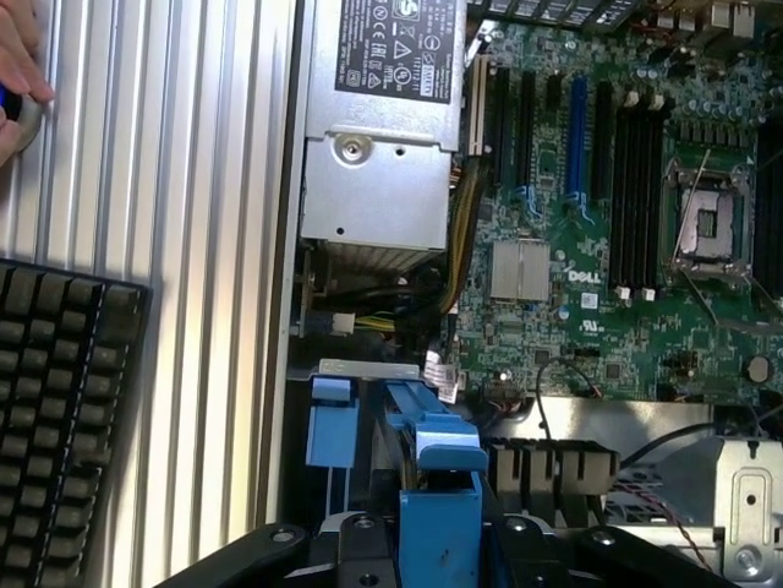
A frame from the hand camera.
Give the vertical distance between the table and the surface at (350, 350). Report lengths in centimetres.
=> About 10.4 cm
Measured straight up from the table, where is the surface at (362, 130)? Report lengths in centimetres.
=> About 17.1 cm
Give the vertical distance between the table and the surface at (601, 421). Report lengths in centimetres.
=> About 1.8 cm
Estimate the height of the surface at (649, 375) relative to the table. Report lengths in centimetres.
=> About 3.1 cm
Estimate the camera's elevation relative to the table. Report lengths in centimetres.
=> About 37.2 cm
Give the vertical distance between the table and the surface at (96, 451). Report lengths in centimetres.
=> About 3.5 cm
